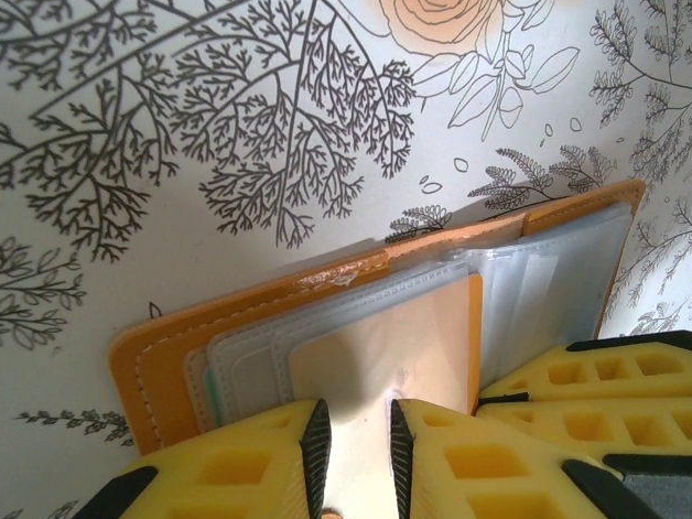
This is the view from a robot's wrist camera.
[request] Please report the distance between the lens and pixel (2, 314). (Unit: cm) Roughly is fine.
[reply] Around 6 centimetres.
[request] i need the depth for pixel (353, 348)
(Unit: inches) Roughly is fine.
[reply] Roughly 4 inches from the viewpoint.
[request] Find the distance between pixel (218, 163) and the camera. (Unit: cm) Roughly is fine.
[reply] 7 centimetres.
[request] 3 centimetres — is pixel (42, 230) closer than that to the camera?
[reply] No
